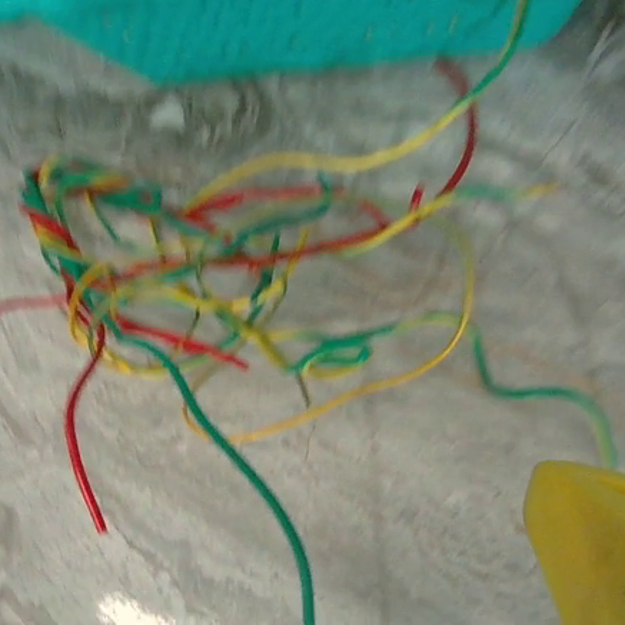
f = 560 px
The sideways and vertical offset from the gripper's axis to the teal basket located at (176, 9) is 3 centimeters left and 8 centimeters up.
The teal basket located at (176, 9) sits 18 centimeters from the gripper's fingertips.
